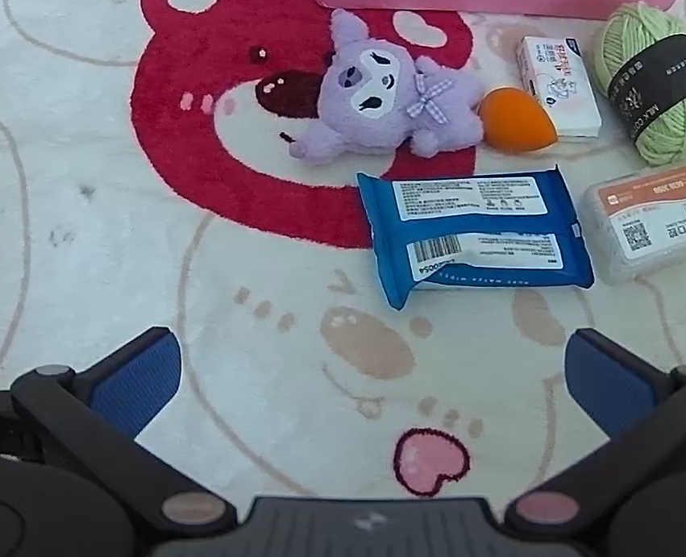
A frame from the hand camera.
### What depth does the camera see the point at (336,437) at?
12.0 inches from the camera.

### What depth does the camera see the point at (39,388) at?
3.5 inches from the camera.

### What depth does the camera see the point at (210,459) at?
11.7 inches from the camera.

### What depth does the camera see the point at (557,421) at?
12.2 inches from the camera.

### What depth does the camera see the point at (596,463) at?
2.8 inches from the camera.

